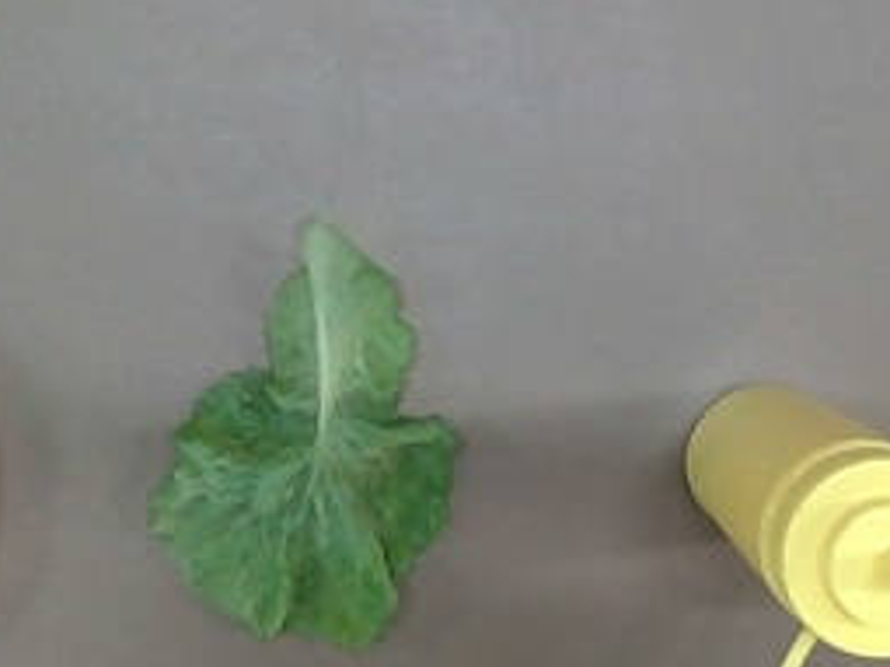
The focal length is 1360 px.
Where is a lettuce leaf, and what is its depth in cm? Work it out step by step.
Position in the image: (298, 508)
Opposite edges: (225, 614), (411, 331)
Size in the image = √((411 - 225)² + (614 - 331)²) = 339 px
Real size ≈ 14.0 cm
Depth = focal length · real size / size in the image = 1360 · 14.0 / 339 = 56.2 cm
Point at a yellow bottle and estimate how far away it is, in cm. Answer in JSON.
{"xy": [856, 532], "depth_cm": 39.5}
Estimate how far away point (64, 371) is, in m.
0.566
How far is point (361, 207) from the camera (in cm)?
56.2
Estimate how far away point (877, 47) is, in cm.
55.7
